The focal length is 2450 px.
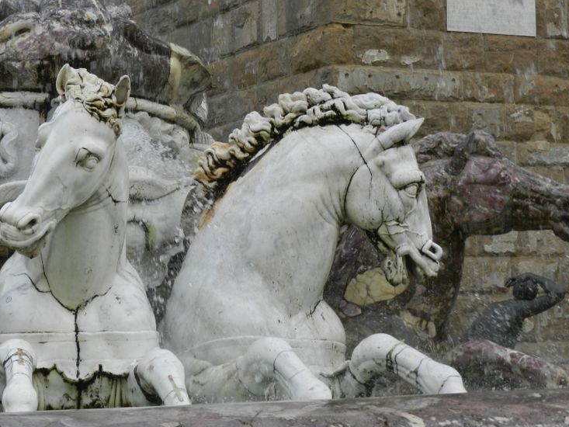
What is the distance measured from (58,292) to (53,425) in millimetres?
2419

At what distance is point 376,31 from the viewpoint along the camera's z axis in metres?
19.0

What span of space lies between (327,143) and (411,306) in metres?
2.64

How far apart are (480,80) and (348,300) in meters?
9.71

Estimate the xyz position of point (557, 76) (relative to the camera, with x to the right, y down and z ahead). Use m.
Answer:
(2.23, -1.12, 20.03)

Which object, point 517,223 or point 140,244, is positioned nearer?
point 140,244

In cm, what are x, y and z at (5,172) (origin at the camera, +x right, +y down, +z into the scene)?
(-99, -15, 876)

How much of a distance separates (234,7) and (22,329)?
14466 millimetres

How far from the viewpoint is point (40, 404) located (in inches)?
274

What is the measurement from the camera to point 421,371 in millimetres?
7054

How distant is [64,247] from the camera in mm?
7067

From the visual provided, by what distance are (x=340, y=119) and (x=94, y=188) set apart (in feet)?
4.84

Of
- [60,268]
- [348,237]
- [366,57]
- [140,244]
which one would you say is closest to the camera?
[60,268]

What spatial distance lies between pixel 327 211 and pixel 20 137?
4.73ft

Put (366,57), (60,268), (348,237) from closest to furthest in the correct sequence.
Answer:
1. (60,268)
2. (348,237)
3. (366,57)

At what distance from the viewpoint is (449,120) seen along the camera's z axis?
1917cm

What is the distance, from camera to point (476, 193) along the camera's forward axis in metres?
10.9

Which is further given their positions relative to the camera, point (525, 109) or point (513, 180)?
point (525, 109)

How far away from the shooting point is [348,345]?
9796 millimetres

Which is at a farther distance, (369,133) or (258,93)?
(258,93)

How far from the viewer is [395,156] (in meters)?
8.01

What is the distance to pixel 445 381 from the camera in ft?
22.6

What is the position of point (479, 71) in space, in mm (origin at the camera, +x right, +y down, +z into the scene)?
(1555, -1130, 19580)
